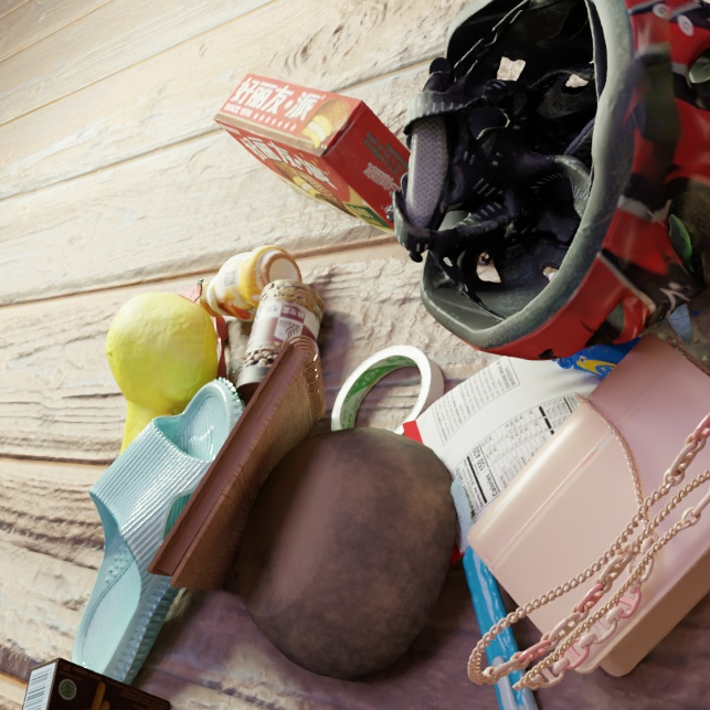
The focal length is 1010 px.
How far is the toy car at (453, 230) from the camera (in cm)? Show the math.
Edge pixels: (393, 218), (509, 218)
True size ≈ 8.9 cm
Apparent size = 509 − 393 = 116 px
Depth = focal length × true size / apparent size = 1010 × 8.9 / 116 = 77.5 cm
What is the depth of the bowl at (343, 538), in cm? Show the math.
Edge pixels: (391, 432), (302, 668)
True size ≈ 16.0 cm
Apparent size = √((391 − 302)² + (668 − 432)²) = 252 px
Depth = focal length × true size / apparent size = 1010 × 16.0 / 252 = 64.1 cm
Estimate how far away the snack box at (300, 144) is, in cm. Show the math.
Edge pixels: (223, 104), (400, 187)
True size ≈ 17.6 cm
Apparent size = √((400 − 223)² + (187 − 104)²) = 195 px
Depth = focal length × true size / apparent size = 1010 × 17.6 / 195 = 91.2 cm
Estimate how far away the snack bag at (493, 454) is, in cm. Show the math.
Edge pixels: (599, 379), (459, 553)
True size ≈ 14.0 cm
Apparent size = √((599 − 459)² + (553 − 379)²) = 223 px
Depth = focal length × true size / apparent size = 1010 × 14.0 / 223 = 63.4 cm
